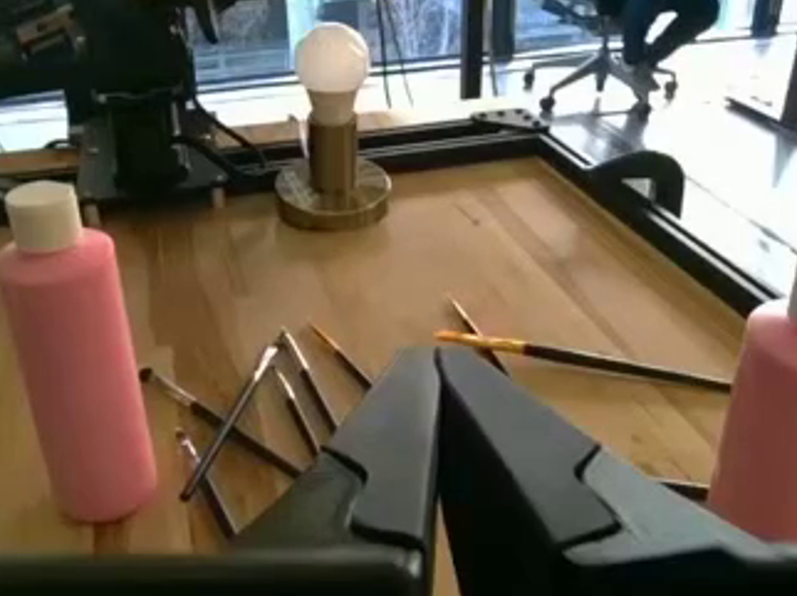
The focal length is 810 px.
Looking at a transparency of this image from its reverse side, is the tall pink bottle at (60, 285) to the left or right?
Answer: Right
As the wrist camera sees it, which direction, right or left, brings the gripper toward contact with the tall pink bottle at (60, 285)?
Answer: Left
